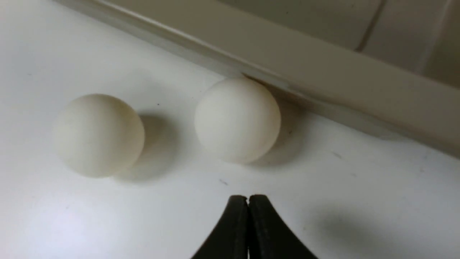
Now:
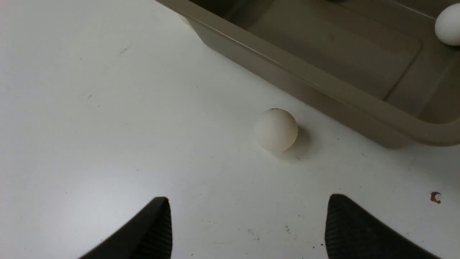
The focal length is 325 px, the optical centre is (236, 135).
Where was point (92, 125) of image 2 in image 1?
out of view
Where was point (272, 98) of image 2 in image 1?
[166, 76]
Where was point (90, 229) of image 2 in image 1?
out of view
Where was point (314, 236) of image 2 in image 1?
out of view
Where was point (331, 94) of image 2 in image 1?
[247, 65]
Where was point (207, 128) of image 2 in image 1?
[51, 154]
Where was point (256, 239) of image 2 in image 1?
out of view
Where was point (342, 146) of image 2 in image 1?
[299, 147]
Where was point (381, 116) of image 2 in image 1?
[388, 109]
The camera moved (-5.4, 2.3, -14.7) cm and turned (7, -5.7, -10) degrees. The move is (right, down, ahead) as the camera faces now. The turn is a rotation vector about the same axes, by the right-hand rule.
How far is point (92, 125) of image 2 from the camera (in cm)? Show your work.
In image 1: out of view, so can't triangulate
Estimated depth ≈ 35.0 cm
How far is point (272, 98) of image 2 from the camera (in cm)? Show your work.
In image 1: (166, 76)
Lens distortion: small
Without the rotation = (166, 76) rotated by (-7, 5.7, 10) degrees = (207, 109)
Shift in x = 207 − 272 = -65 px
Pixels from centre = 207 − 236 = -29 px
Depth = (focal length × move right − pixels from centre × move ahead) / shift = (325 × (-5.4) − (-29) × (-14.7)) / (-65) = (-1755 − 426.3) / (-65) = -2181.3 / (-65) = 33.6 cm
